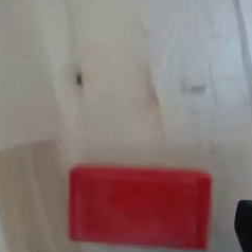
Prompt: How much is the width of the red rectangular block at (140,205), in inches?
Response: Probably around 1.4 inches.

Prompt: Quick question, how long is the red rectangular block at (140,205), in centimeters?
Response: About 6.3 centimeters, I think.

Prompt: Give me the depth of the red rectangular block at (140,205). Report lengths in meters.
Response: About 0.153 meters from the camera.

